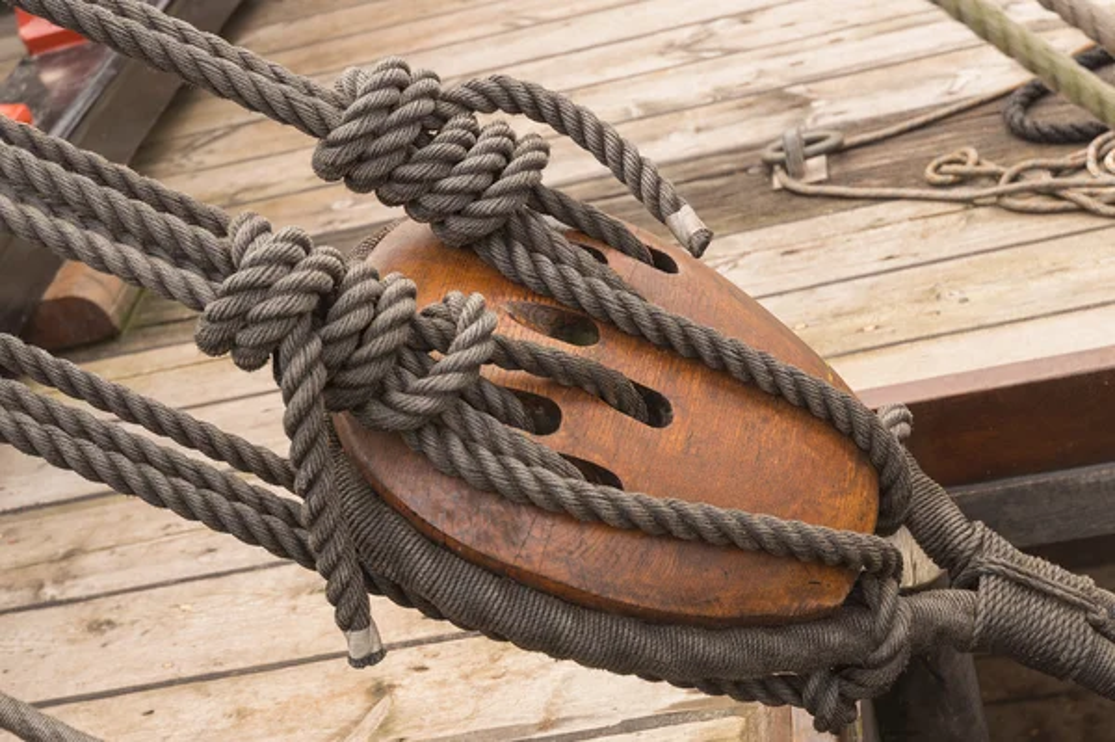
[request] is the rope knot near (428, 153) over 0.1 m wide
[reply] No
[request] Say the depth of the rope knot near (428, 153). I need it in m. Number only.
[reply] 1.5
